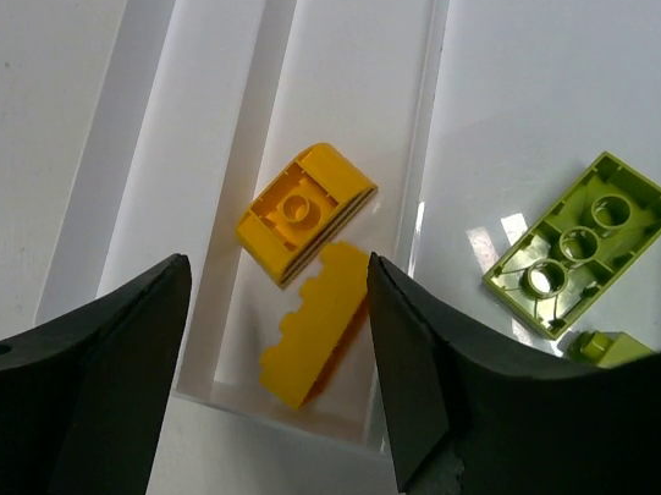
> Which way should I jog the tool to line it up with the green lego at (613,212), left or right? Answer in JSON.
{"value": "right"}
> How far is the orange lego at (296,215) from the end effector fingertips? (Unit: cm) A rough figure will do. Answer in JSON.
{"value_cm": 6}
